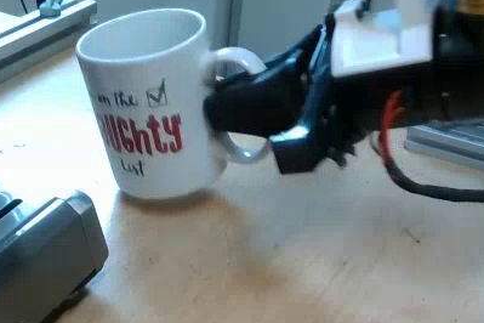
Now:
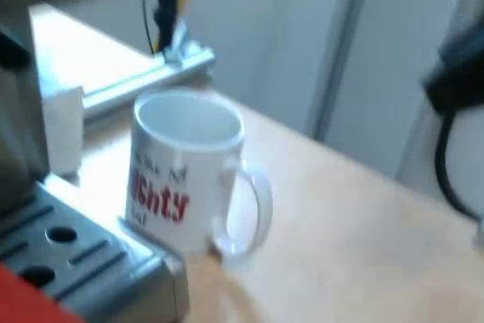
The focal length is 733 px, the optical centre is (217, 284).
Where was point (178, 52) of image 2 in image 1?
[54, 2]
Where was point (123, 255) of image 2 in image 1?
[16, 203]
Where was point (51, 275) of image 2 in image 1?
out of view
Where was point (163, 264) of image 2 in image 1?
[66, 206]
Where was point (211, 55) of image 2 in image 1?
[93, 1]
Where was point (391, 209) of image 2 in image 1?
hidden
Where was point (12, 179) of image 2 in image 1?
out of view
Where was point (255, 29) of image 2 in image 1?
out of view
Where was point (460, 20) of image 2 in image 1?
out of view
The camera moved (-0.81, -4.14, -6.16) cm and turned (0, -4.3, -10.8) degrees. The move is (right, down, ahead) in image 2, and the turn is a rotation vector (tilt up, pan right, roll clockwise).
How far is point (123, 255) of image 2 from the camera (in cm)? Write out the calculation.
Match in image 1: (16, 203)
Lens distortion: small
With the camera's turn undone = (16, 203) rotated by (0, 4.3, 10.8) degrees = (92, 174)
Disparity in y = 174 - 255 = -81 px
Pixels from centre = 174 - 284 = -110 px
Depth = (focal length * move down - pixels from centre * move ahead) / disparity = (733 * (-4.14) - (-110) * (-6.16)) / (-81) = (-3034.62 - 677.6) / (-81) = -3712.22 / (-81) = 45.8 cm
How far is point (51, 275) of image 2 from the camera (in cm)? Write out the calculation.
Match in image 1: out of view, so can't triangulate
Depth ≈ 43.6 cm
